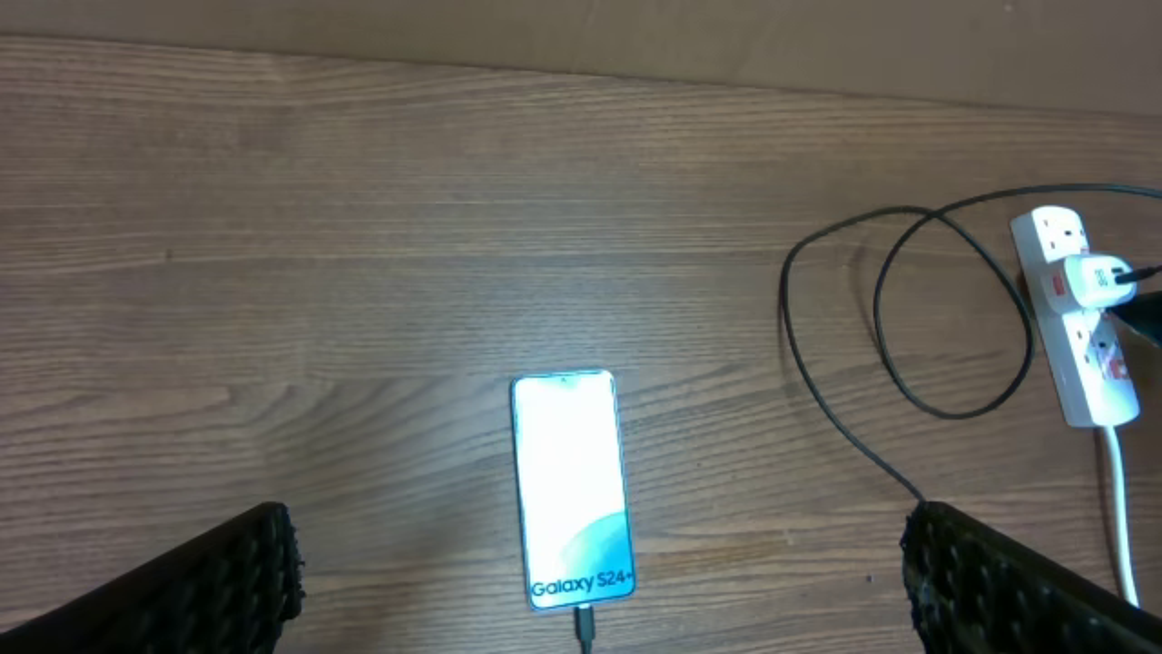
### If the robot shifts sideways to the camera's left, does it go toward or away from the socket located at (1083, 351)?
away from

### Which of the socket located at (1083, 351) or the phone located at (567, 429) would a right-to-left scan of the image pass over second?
the phone

